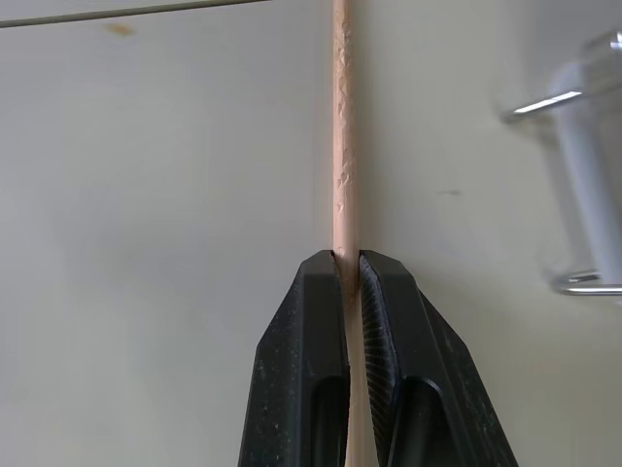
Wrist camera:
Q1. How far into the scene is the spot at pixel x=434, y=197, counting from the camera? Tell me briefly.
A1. In camera coordinates, the spot at pixel x=434, y=197 has a depth of 11.1 centimetres.

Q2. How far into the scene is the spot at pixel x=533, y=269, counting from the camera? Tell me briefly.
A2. In camera coordinates, the spot at pixel x=533, y=269 has a depth of 11.0 centimetres.

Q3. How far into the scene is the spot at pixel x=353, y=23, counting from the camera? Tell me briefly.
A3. In camera coordinates, the spot at pixel x=353, y=23 has a depth of 11.4 centimetres.

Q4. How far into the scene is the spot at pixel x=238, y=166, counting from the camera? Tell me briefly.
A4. In camera coordinates, the spot at pixel x=238, y=166 has a depth of 11.0 centimetres.

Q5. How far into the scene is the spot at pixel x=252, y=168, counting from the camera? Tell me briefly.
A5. In camera coordinates, the spot at pixel x=252, y=168 has a depth of 11.0 centimetres.

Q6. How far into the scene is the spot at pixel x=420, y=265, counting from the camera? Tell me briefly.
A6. In camera coordinates, the spot at pixel x=420, y=265 has a depth of 10.8 centimetres.

